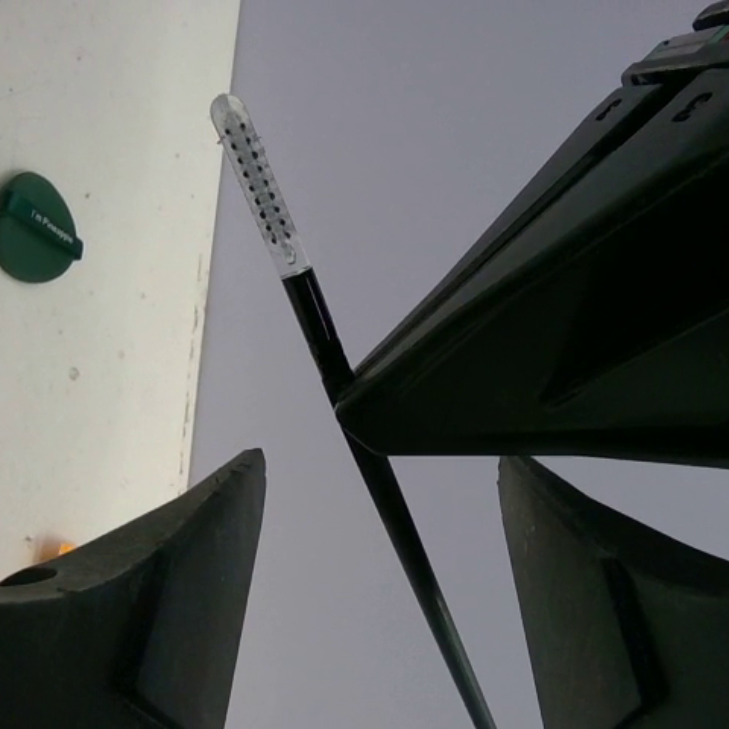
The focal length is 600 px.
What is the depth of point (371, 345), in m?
0.48
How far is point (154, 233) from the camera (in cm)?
39.8
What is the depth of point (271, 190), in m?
0.10
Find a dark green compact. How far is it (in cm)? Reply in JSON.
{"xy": [34, 242], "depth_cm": 27.8}
